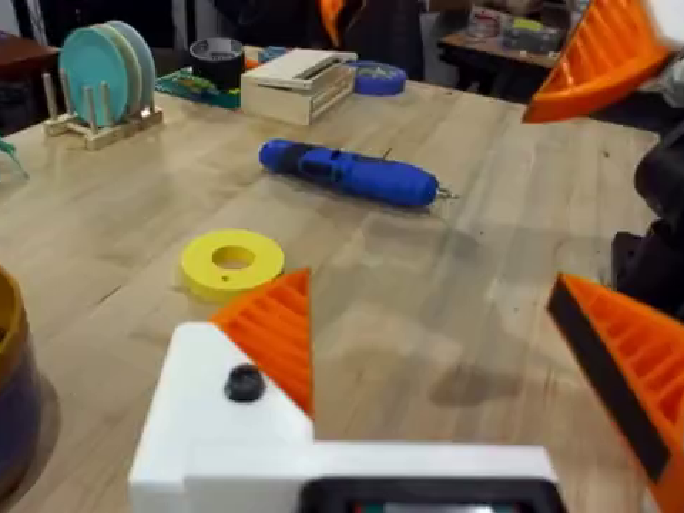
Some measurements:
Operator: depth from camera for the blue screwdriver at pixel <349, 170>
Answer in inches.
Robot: about 22 inches
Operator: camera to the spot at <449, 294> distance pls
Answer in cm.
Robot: about 46 centimetres
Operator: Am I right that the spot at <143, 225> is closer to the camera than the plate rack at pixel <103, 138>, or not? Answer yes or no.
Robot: yes
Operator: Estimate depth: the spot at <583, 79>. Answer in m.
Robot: about 0.21 metres
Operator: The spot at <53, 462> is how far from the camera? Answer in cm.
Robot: about 29 centimetres
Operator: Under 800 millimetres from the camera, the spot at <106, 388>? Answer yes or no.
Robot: yes
